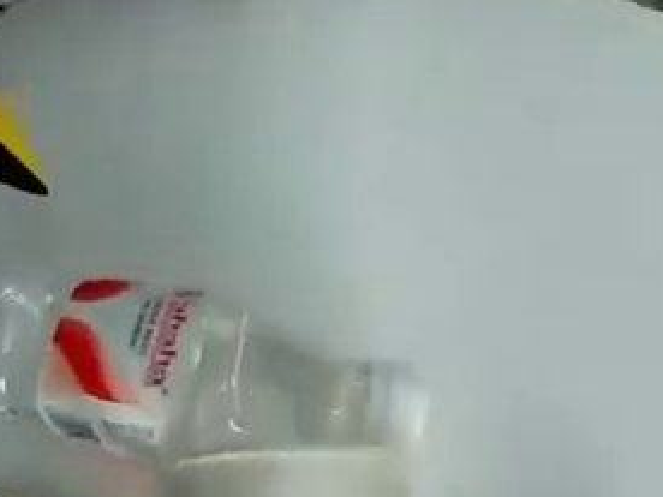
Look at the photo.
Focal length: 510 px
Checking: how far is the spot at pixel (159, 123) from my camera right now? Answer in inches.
The spot at pixel (159, 123) sits about 10.9 in away.
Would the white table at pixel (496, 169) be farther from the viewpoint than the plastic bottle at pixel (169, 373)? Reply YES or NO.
YES
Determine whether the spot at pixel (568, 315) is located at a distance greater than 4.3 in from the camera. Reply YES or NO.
YES
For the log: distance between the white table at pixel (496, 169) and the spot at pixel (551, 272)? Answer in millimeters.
About 70 mm apart.
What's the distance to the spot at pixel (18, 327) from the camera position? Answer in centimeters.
Roughly 13.5 cm from the viewpoint.
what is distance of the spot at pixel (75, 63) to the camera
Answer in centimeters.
Depth: 32.4 cm.
